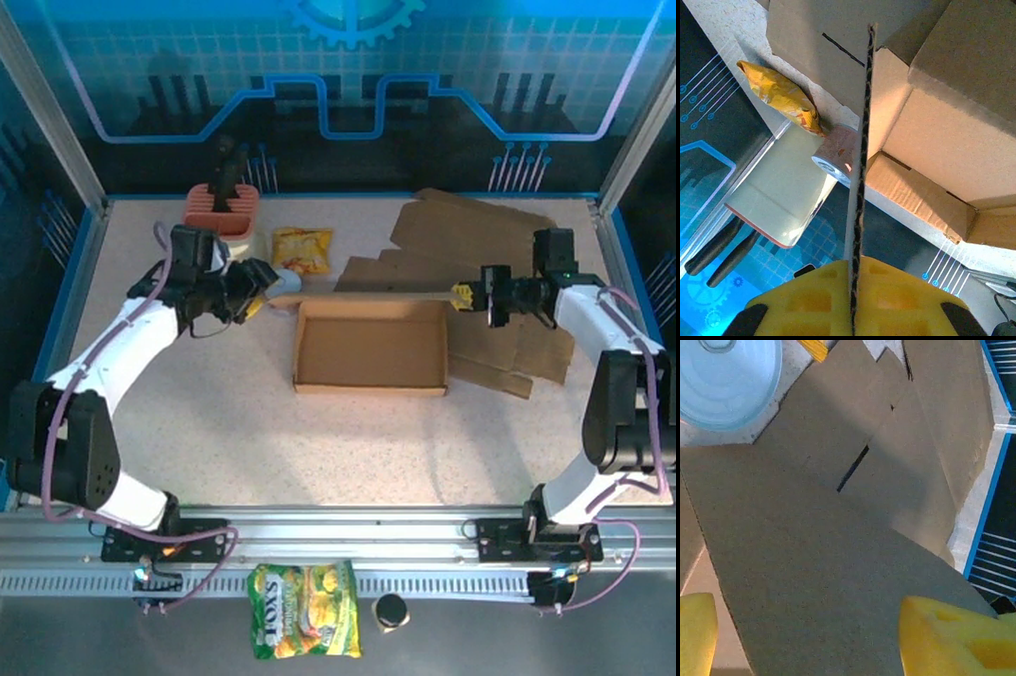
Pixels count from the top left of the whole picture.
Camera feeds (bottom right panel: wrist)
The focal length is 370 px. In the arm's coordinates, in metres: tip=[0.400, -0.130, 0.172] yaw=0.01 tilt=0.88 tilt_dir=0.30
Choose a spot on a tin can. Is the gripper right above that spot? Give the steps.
Tin can: at (693, 343)
Going straight down, the gripper lands at: (718, 567)
Offset right in the image ≈ 0.034 m (measured in the arm's xy plane; from this camera angle, the point appears left of the landing spot)
Offset up in the image ≈ 0.075 m
Image right, in the arm's axes = (cos(yaw), sin(yaw)) = (cos(0.01), sin(0.01)) = (1.000, 0.010)
Image up, in the arm's axes = (-sin(yaw), cos(yaw)) = (-0.010, 1.000)
Move = offset right × image right + offset up × image up = 0.034 × (1.000, 0.010) + 0.075 × (-0.010, 1.000) = (0.033, 0.075) m
Target = tip + move = (0.400, -0.130) + (0.033, 0.075) = (0.433, -0.055) m
Length of the move = √(0.033² + 0.075²) = 0.082 m
Lined up (within 0.02 m)? 0.082 ≥ 0.02, so no
